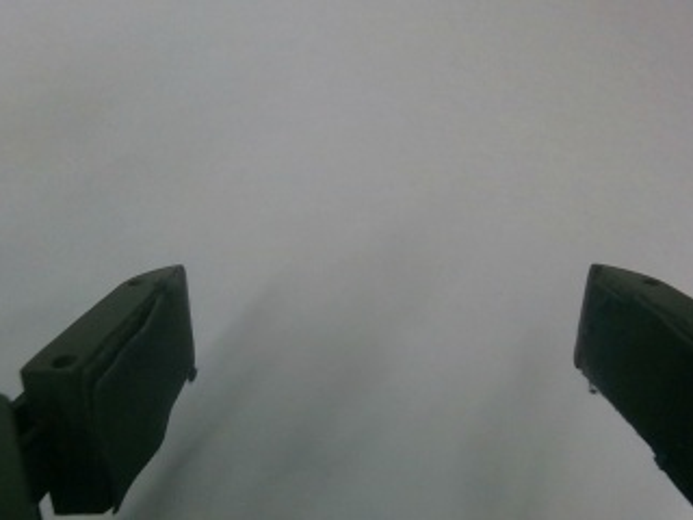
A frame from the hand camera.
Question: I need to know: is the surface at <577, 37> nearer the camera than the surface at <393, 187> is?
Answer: No.

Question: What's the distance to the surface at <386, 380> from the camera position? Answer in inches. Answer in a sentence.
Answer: Measured from the camera, the surface at <386, 380> is 5.4 inches away.

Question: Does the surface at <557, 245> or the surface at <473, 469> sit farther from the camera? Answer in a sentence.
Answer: For the surface at <557, 245> versus the surface at <473, 469>, the deeper object is the surface at <557, 245>.

